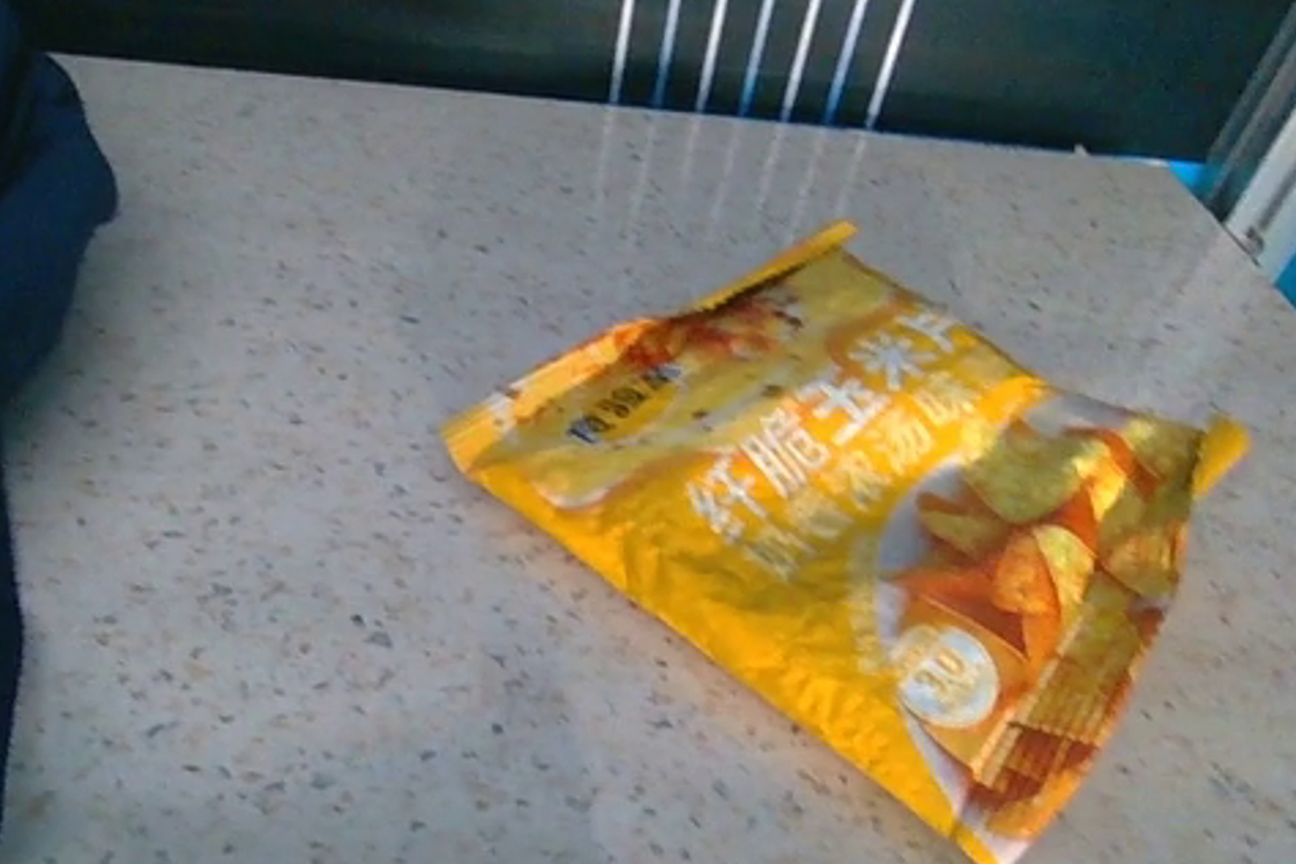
- crinkly yellow snack bag position in the image: (870, 561)
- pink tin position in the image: Not in this picture
